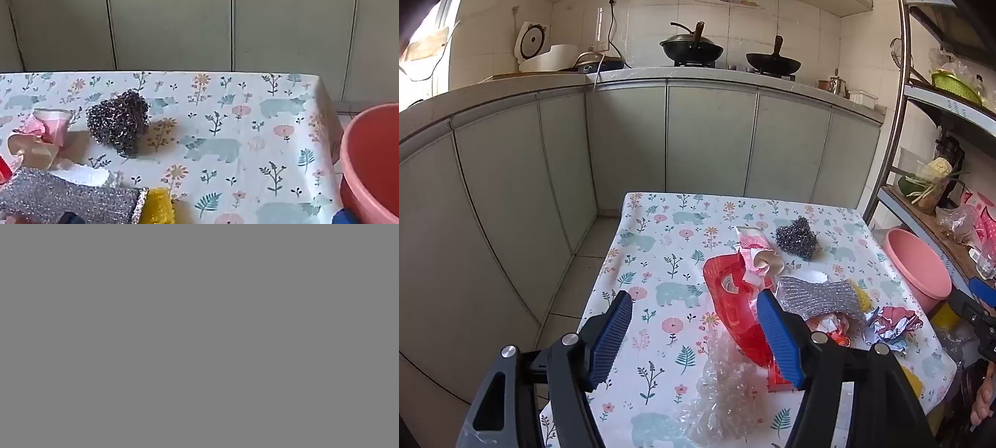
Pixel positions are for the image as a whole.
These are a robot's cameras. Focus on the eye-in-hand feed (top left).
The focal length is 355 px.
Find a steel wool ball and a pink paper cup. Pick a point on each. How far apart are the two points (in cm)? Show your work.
Steel wool ball: at (118, 113), depth ≈ 35.1 cm
Pink paper cup: at (52, 124), depth ≈ 35.7 cm
Gap across the image ≈ 7.8 cm
Depth gap = 35.7 - 35.1 = 0.6 cm
Distance = √(gap across the image² + depth gap²) = √(7.8² + 0.6²) = 7.8 cm
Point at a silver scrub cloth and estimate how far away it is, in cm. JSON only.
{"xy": [87, 204], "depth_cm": 25.5}
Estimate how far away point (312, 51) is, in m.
1.111
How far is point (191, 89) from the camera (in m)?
0.454
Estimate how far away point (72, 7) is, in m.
1.066
